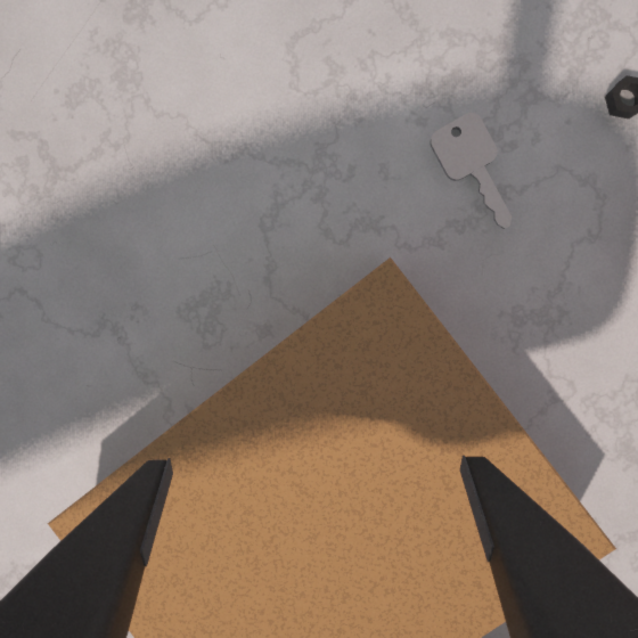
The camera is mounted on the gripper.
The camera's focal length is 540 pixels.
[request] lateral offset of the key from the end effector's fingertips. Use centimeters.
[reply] Around 6.1 cm right.
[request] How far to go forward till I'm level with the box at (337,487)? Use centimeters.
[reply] About 2.3 cm along the axis.
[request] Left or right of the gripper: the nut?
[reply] The answer is right.
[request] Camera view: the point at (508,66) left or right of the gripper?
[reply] right
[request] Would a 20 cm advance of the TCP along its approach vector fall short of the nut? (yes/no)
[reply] no
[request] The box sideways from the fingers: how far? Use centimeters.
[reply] 0.8 cm right or so.
